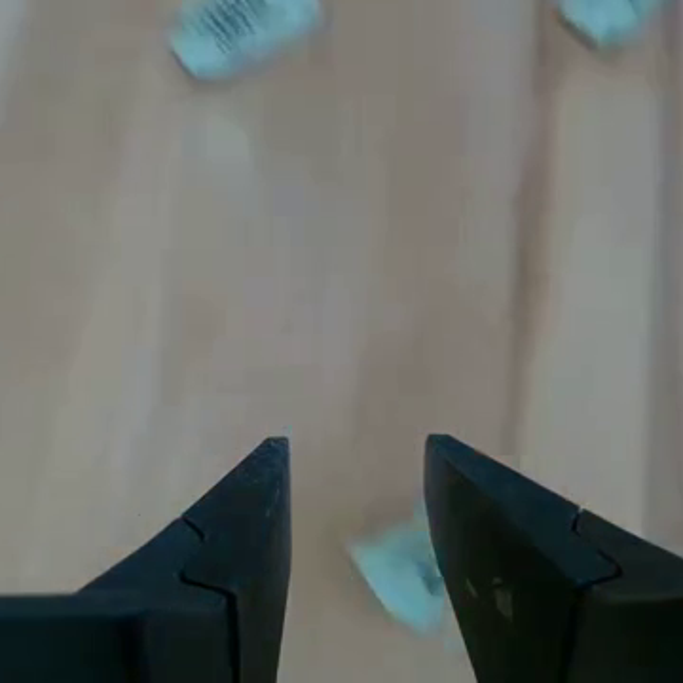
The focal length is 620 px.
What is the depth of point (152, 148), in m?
0.21
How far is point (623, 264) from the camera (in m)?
0.21
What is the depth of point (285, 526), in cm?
8.9
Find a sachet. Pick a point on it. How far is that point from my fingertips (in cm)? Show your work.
Where the fingertips would meet: at (354, 455), depth: about 11.0 cm
Sachet: at (401, 568), depth: about 18.2 cm
Ahead = object depth - fingertip depth = 18.2 - 11.0 = 7.2 cm
Right of the fingertips: about 2.1 cm
Down from the fingertips: about 4.6 cm
Total distance = sqrt(ahead^2 + right^2 + down^2) = sqrt(7.2^2 + 2.1^2 + 4.6^2) = 8.8 cm
